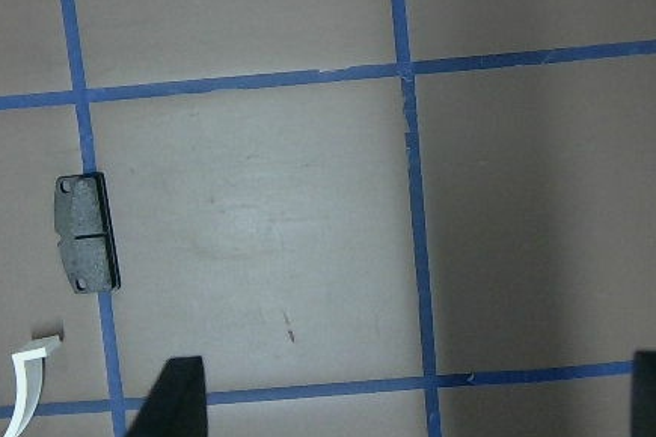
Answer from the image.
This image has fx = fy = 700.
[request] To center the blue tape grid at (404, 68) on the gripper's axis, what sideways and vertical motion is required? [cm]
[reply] right by 2 cm / up by 5 cm
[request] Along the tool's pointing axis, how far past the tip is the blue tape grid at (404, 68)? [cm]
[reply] 36 cm
